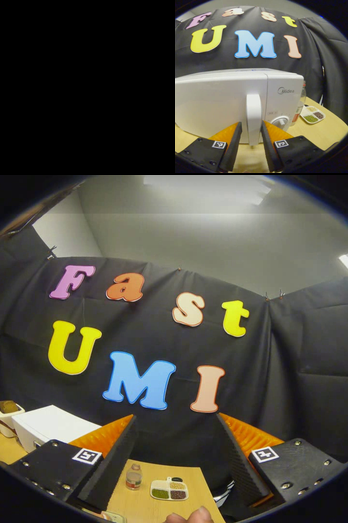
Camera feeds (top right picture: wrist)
Q: What's the z-distance of the white microwave at <211, 105> from the camera?
A: 11.3 centimetres
Q: Distance of the surface at <239, 38> from the lens?
A: 47.8 centimetres
Q: What's the distance to the surface at <226, 89> from the camera position?
A: 11.0 centimetres
Q: Can you tell me whether the surface at <292, 40> or the surface at <292, 77> is closer to the camera?
A: the surface at <292, 77>
Q: Can you tell how far the surface at <219, 78> is from the camera?
A: 10.5 centimetres
Q: Can you tell how far the surface at <207, 131> is from the camera?
A: 13.0 centimetres
Q: I'd like to know the distance between the white microwave at <211, 105> and the surface at <207, 131>.
A: 11.1 centimetres
